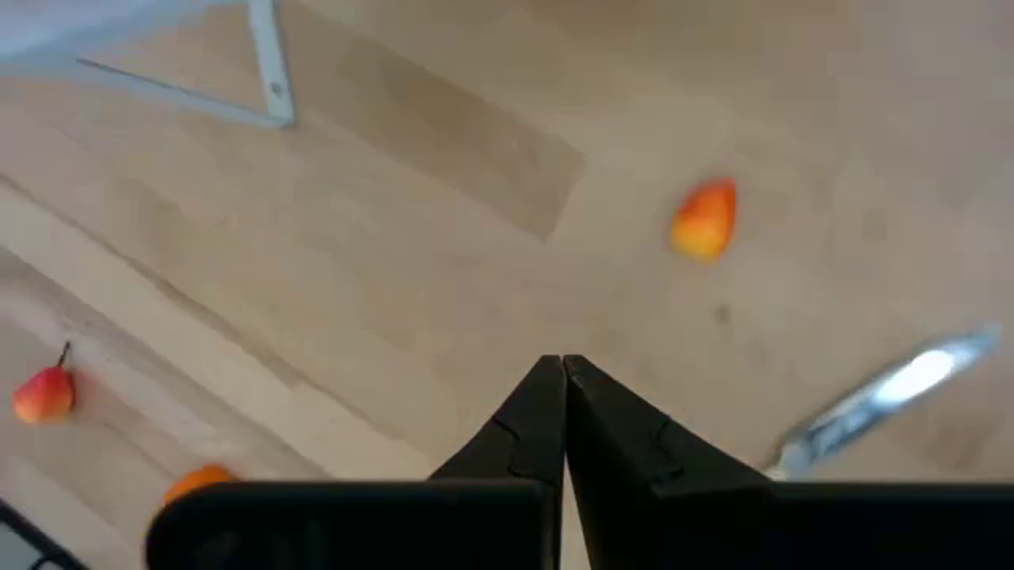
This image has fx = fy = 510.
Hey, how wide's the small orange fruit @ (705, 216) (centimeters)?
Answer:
Looks like 2.3 cm.
